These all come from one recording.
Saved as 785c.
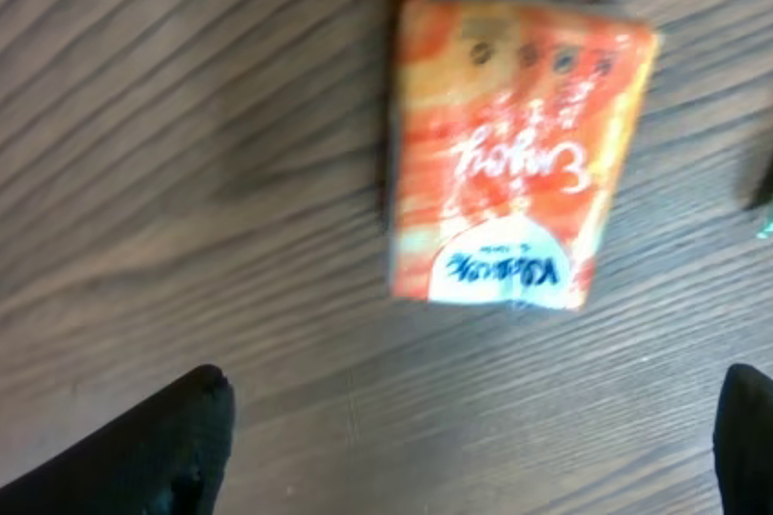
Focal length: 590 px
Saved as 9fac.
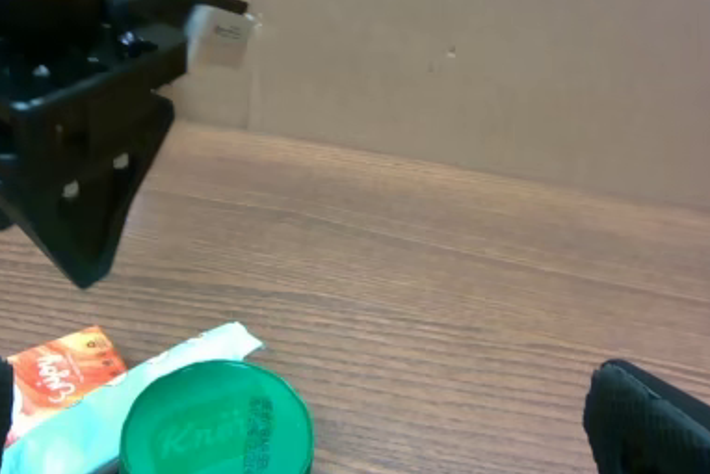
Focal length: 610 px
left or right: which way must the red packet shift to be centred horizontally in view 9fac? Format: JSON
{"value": "right"}
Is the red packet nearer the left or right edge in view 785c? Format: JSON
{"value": "right"}
